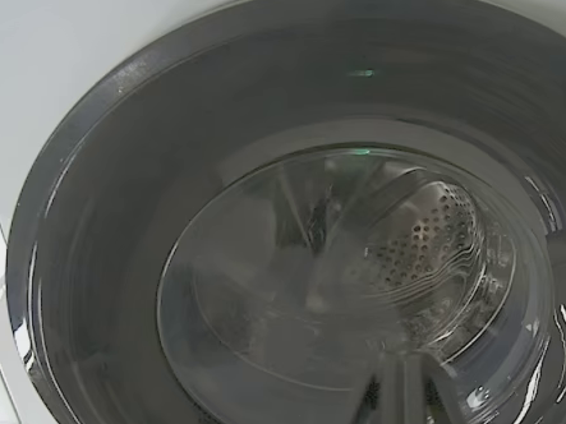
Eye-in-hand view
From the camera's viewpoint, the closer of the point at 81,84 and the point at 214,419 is the point at 81,84.
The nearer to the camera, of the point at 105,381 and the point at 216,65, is the point at 216,65.
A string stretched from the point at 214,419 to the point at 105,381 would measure 9.6 centimeters.
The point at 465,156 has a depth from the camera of 38.0 centimeters.
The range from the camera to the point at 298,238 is 46.8 centimeters.
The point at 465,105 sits 34.9 centimeters from the camera.
